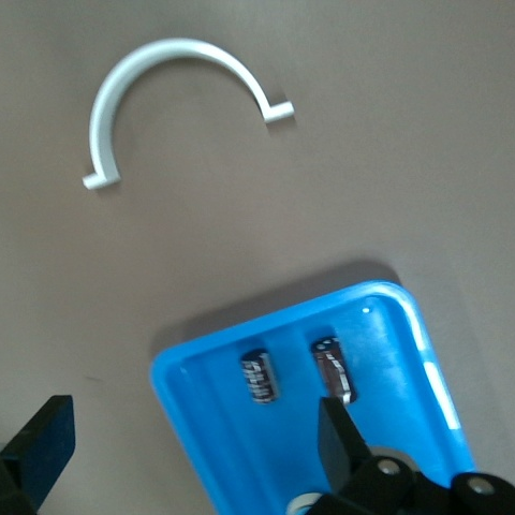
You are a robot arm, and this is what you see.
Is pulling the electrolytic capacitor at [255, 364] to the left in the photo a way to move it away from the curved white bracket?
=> no
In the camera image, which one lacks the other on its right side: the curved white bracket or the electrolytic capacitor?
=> the electrolytic capacitor
